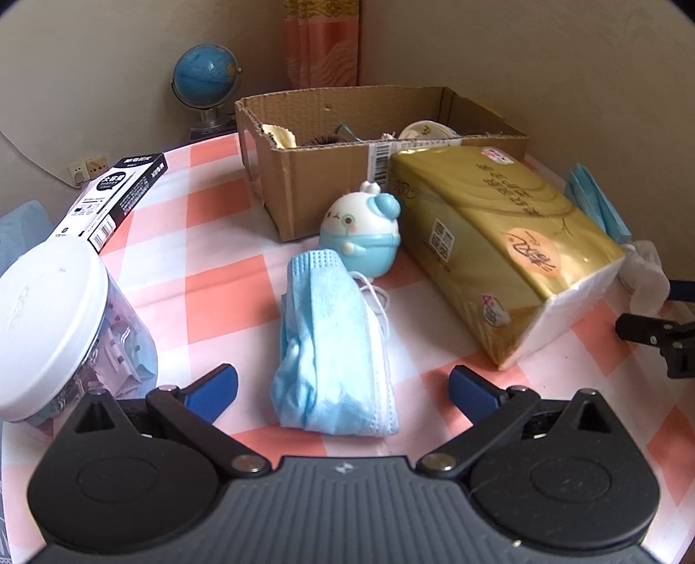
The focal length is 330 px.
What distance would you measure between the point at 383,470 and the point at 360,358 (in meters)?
0.07

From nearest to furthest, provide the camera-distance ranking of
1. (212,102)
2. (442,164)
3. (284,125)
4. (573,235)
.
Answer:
(573,235), (442,164), (284,125), (212,102)

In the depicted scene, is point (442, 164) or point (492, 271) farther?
point (442, 164)

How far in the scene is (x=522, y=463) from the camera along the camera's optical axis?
0.170 ft

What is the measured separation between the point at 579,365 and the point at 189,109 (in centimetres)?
122.9

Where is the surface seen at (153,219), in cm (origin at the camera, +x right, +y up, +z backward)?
(-16.6, 6.3, -24.3)

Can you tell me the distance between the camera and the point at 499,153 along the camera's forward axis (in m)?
0.20

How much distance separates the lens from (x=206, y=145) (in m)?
0.34

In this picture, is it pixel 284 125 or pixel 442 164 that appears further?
pixel 284 125

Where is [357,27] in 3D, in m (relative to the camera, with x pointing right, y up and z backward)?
(0.035, 0.658, -0.609)

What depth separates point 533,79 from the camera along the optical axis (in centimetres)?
29.9

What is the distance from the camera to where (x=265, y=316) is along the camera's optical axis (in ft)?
0.58

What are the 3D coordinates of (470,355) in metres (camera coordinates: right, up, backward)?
(0.068, -0.034, -0.161)

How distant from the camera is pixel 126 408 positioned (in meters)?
0.08

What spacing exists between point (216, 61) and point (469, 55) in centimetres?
71.4

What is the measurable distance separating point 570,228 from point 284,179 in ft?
0.54

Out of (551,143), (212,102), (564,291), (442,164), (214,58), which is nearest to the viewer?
(564,291)

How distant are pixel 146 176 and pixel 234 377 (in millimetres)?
252

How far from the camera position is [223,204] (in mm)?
252

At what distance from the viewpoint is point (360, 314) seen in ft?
0.46

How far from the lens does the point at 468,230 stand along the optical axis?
14.7 centimetres

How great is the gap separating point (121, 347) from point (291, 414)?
83 millimetres

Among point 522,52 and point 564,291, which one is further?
point 522,52
